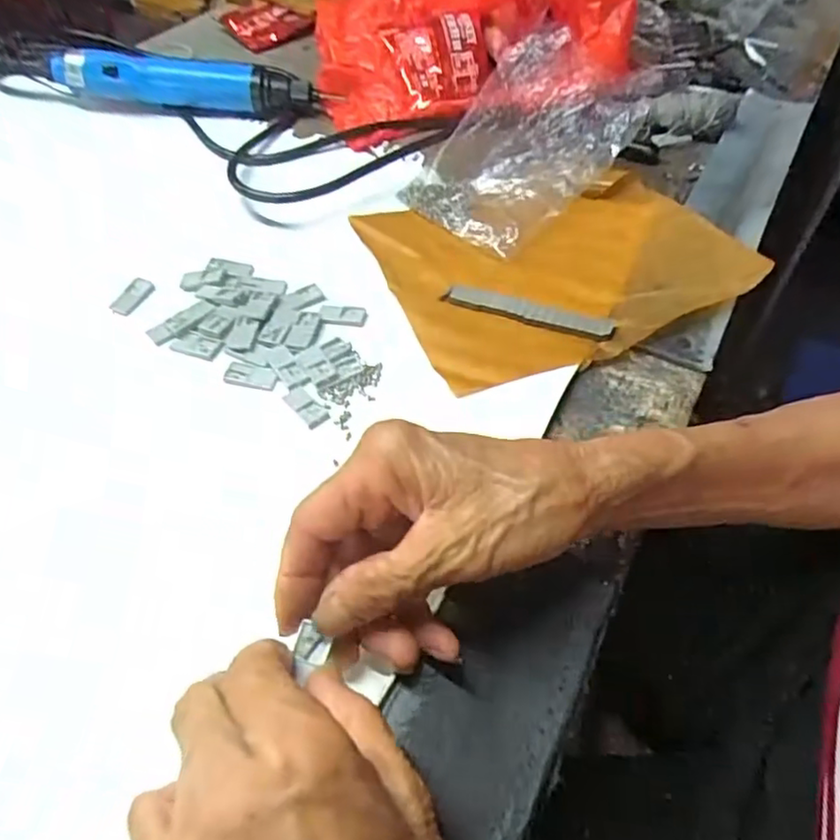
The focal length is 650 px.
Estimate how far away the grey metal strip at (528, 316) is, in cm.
36.8
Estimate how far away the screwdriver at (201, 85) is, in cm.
52.9
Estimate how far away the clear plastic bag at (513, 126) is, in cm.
42.6
